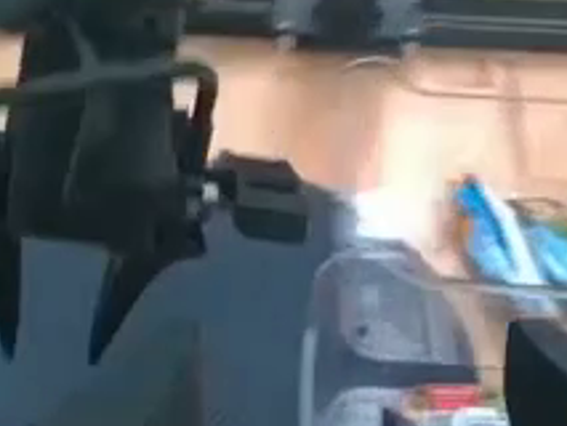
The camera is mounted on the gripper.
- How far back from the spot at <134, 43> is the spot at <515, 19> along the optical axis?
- About 476 mm.
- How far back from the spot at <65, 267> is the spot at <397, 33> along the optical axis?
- About 185 mm.
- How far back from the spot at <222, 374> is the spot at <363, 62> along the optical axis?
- About 241 mm.
